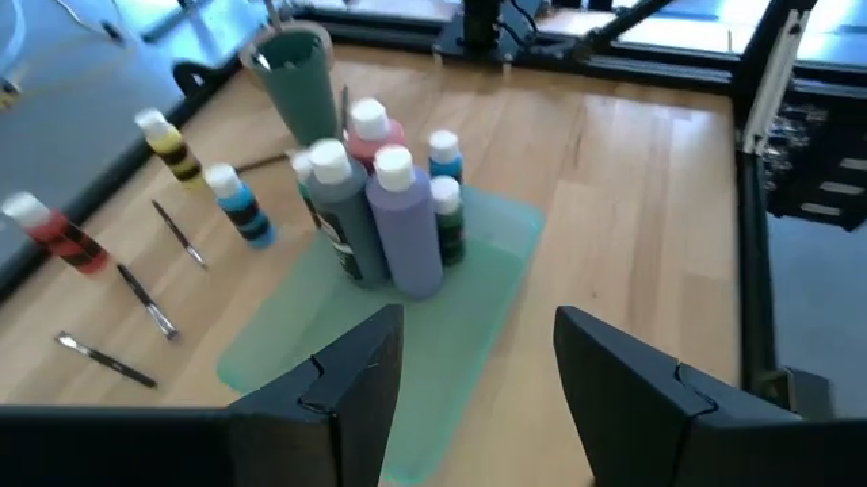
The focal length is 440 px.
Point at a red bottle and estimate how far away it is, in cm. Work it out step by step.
Position in the image: (44, 222)
Edges: (45, 246), (66, 218)
Apparent size = √((66 - 45)² + (246 - 218)²) = 35 px
Physical size ≈ 3.4 cm
Distance from the camera = focal length · physical size / apparent size = 440 · 3.4 / 35 = 42.7 cm
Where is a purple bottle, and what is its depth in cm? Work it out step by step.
Position in the image: (398, 184)
Edges: (379, 230), (434, 213)
Apparent size = √((434 - 379)² + (230 - 213)²) = 58 px
Physical size ≈ 4.5 cm
Distance from the camera = focal length · physical size / apparent size = 440 · 4.5 / 58 = 34.1 cm
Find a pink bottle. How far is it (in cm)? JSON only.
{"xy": [374, 130], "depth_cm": 35.1}
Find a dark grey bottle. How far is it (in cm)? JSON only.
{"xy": [339, 181], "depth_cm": 32.7}
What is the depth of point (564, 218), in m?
0.475
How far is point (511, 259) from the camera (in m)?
0.451
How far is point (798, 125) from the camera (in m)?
0.566
